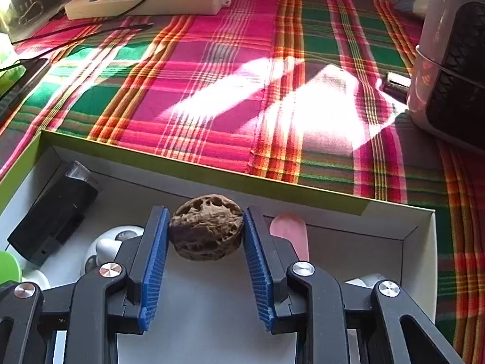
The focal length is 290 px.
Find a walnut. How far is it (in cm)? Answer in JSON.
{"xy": [206, 233], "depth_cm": 10.9}
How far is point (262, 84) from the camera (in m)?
0.231
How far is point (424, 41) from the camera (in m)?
0.146
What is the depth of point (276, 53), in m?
0.261
